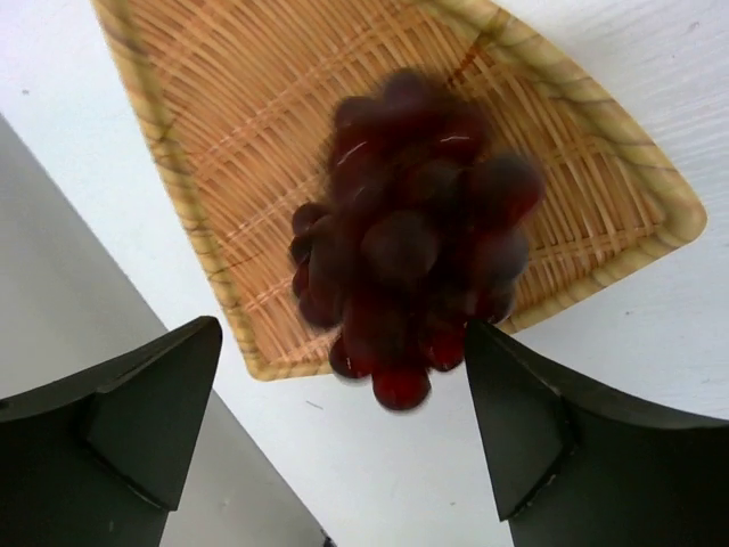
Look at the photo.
**Question:** How far off is the spot at pixel [108, 316] from whoever took this picture? Answer in a sentence.
**Answer:** The distance between the lens and the spot at pixel [108, 316] is 369 millimeters.

**Question:** Please report the distance between the lens and the spot at pixel [103, 49]. Answer in a sentence.
**Answer:** The estimated depth of the spot at pixel [103, 49] from the camera is 233 millimeters.

**Question:** How far is the spot at pixel [108, 316] away from the spot at pixel [71, 95]? Answer in a sentence.
**Answer:** distance from the spot at pixel [108, 316] to the spot at pixel [71, 95] is roughly 182 millimeters

**Question:** Please identify which of the spot at pixel [284, 396] and the spot at pixel [71, 95] is nearest the camera. Answer in a sentence.
**Answer:** Between the spot at pixel [284, 396] and the spot at pixel [71, 95], the one that comes first in depth is the spot at pixel [71, 95].

